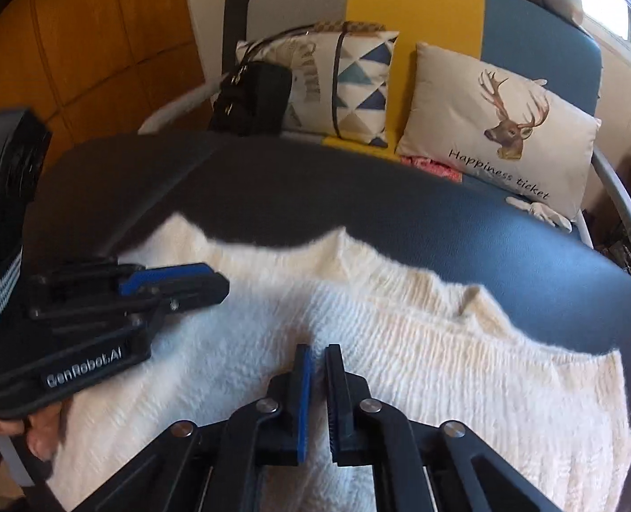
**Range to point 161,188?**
30.2 centimetres.

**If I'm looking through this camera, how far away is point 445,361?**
13.1 centimetres.

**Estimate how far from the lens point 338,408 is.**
7.6 centimetres.

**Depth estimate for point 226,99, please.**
67.6 centimetres.

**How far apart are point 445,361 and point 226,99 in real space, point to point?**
81.3 centimetres.

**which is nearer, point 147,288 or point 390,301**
Point 147,288.

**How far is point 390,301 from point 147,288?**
13.5 centimetres.

